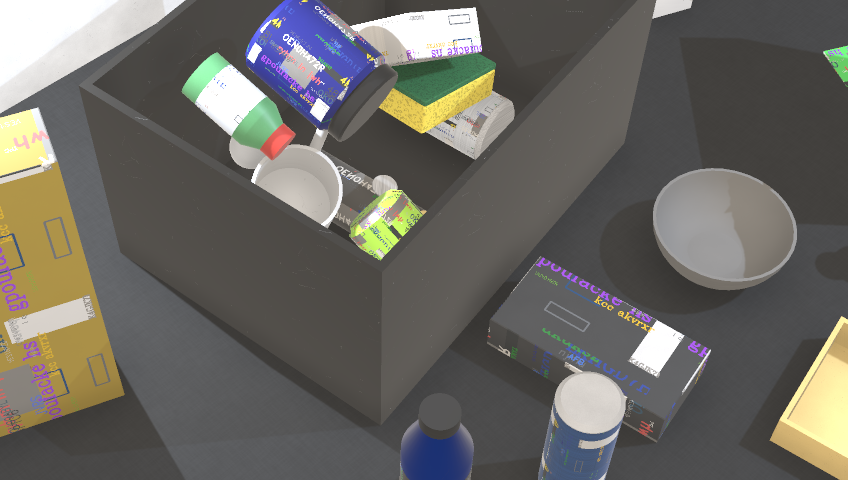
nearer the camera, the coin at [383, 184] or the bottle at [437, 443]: the bottle
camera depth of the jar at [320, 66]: 108.9 cm
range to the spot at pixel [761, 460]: 111.7 cm
